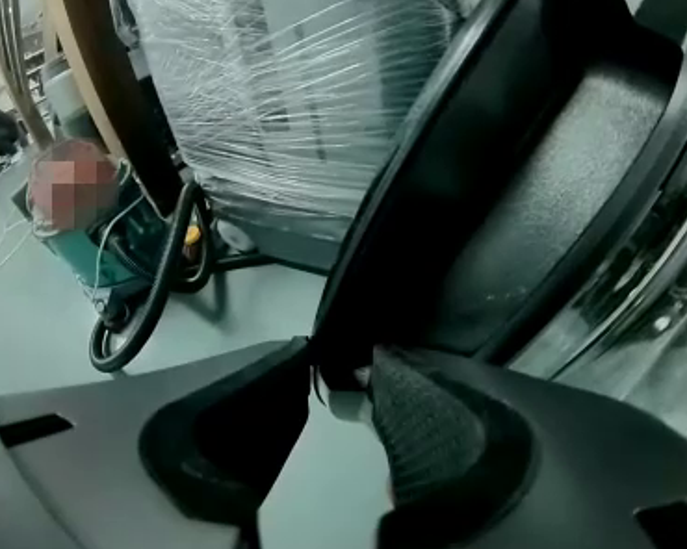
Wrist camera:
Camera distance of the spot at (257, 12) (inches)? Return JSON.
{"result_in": 10.8}
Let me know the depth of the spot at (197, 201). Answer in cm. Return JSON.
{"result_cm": 72.4}
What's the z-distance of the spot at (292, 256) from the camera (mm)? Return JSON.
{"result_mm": 732}
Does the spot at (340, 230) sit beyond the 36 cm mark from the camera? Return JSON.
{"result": true}
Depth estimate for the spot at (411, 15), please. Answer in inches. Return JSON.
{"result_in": 10.0}
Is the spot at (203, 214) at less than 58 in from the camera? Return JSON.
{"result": true}
